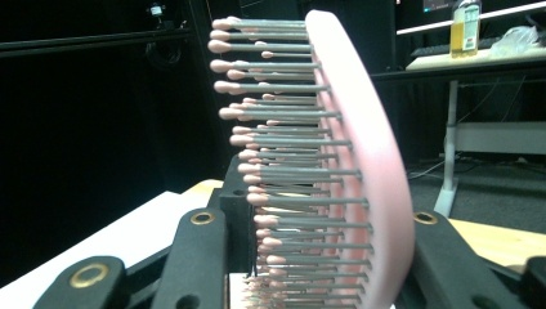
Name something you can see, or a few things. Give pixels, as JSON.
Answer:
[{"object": "brush", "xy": [366, 160]}]

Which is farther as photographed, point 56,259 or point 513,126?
point 513,126

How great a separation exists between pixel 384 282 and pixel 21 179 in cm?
116.6

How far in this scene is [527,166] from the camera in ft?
5.36

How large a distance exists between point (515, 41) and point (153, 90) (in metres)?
1.32

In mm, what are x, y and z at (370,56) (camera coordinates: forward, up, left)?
(1452, 512, -509)

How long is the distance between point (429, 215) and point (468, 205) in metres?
1.66

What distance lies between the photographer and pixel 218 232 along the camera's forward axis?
0.227 feet

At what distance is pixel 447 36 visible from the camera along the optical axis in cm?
127.8

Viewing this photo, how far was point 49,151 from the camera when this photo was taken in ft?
3.06

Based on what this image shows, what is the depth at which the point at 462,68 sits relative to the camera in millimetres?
797

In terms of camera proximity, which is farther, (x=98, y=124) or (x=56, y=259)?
(x=98, y=124)

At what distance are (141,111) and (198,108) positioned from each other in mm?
291

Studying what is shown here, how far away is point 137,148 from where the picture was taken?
46.48 inches

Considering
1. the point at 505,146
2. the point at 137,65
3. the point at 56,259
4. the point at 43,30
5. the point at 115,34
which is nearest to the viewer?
the point at 56,259

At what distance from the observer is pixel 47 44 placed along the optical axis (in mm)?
856

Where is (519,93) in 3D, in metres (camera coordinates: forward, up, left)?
(1.215, 0.267, -1.081)

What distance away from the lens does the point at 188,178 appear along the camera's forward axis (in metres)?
1.39
